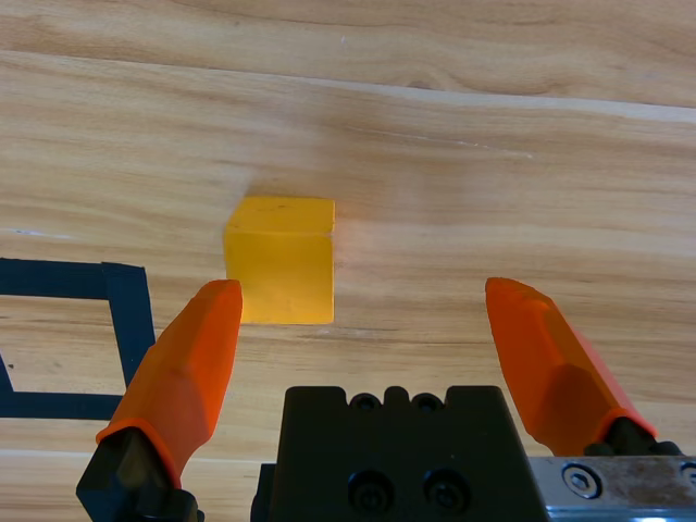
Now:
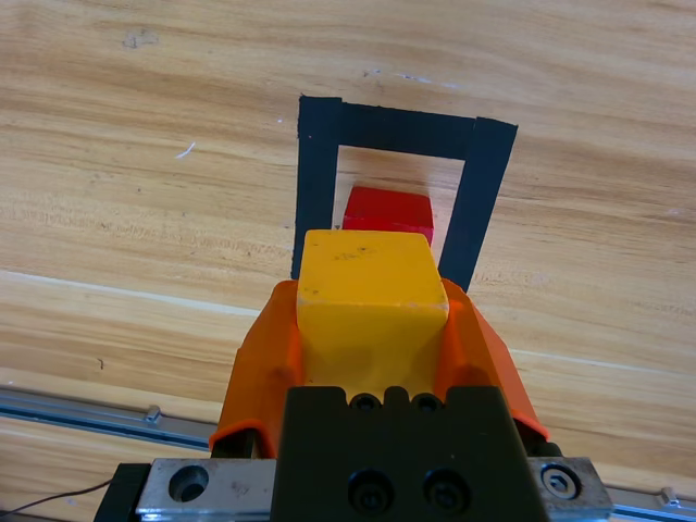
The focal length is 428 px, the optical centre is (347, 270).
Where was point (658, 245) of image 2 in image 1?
[325, 360]
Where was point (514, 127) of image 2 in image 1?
[141, 269]
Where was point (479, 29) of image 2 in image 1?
[68, 188]
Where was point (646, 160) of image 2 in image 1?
hidden
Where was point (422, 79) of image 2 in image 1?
[34, 233]
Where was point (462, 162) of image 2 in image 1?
[107, 302]
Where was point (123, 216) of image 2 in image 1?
out of view
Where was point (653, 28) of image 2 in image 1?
[228, 181]
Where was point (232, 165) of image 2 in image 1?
out of view
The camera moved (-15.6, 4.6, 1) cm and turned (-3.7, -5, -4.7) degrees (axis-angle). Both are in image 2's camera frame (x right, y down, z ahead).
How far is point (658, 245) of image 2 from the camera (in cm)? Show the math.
Match in image 1: (325, 360)
Lens distortion: small
With the camera's turn undone = (325, 360) rotated by (3.7, 5, 4.7) degrees = (356, 331)
Disparity in x = 356 - 658 = -302 px
Pixels from centre = 356 - 347 = 9 px
Depth = (focal length * move right - pixels from centre * move ahead) / disparity = (428 * (-15.6) - 9 * 1) / (-302) = (-6676.8 - 9) / (-302) = -6685.8 / (-302) = 22.1 cm
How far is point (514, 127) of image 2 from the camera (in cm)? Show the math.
Match in image 1: (141, 269)
Lens distortion: small
With the camera's turn undone = (141, 269) rotated by (3.7, 5, 4.7) degrees = (186, 227)
Disparity in x = 186 - 514 = -328 px
Pixels from centre = 186 - 347 = -161 px
Depth = (focal length * move right - pixels from centre * move ahead) / disparity = (428 * (-15.6) - (-161) * 1) / (-328) = (-6676.8 - (-161)) / (-328) = -6515.8 / (-328) = 19.9 cm
